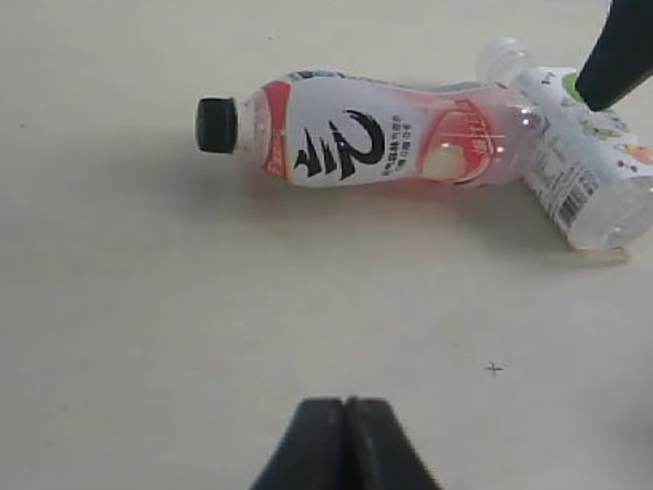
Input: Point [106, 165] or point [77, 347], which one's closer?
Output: Point [77, 347].
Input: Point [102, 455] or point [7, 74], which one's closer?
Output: Point [102, 455].
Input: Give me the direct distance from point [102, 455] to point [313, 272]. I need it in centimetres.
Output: 14.9 centimetres.
